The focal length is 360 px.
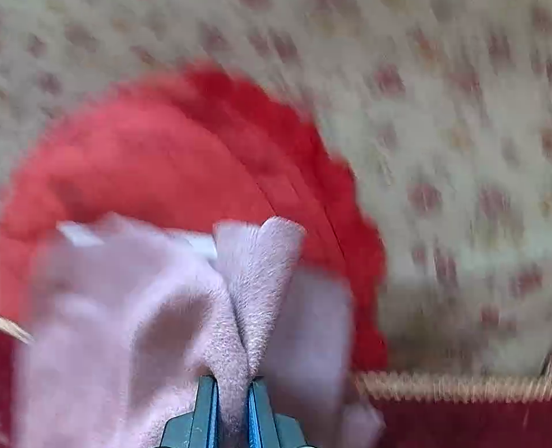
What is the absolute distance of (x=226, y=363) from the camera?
9.8cm

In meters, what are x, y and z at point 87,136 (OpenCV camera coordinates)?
(-0.144, -0.076, 0.250)

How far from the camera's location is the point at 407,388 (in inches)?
8.37

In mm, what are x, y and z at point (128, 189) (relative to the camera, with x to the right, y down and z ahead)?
(-97, -26, 223)

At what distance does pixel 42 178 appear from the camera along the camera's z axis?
25.0 centimetres

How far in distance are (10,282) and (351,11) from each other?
15.02 inches

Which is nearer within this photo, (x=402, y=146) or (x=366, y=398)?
(x=366, y=398)

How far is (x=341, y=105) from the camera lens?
0.29 meters

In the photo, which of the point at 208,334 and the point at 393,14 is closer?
the point at 208,334

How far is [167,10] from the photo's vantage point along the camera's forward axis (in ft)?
0.93

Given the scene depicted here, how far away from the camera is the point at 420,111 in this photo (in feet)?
0.89

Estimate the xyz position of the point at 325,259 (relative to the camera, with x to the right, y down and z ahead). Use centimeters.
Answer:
(3.1, 2.2, 22.5)

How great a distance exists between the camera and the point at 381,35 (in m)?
0.26

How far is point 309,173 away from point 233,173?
0.193 ft

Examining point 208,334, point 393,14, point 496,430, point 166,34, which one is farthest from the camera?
point 166,34

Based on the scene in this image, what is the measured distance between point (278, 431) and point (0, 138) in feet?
1.71

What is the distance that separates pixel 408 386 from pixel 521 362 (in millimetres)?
150

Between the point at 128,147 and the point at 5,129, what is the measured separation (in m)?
0.31

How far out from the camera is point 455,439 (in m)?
0.19

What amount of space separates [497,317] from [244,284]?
0.26 m

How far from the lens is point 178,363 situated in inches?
4.22

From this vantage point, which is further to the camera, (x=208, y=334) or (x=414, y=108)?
(x=414, y=108)

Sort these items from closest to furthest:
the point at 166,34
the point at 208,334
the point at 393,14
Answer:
the point at 208,334
the point at 393,14
the point at 166,34
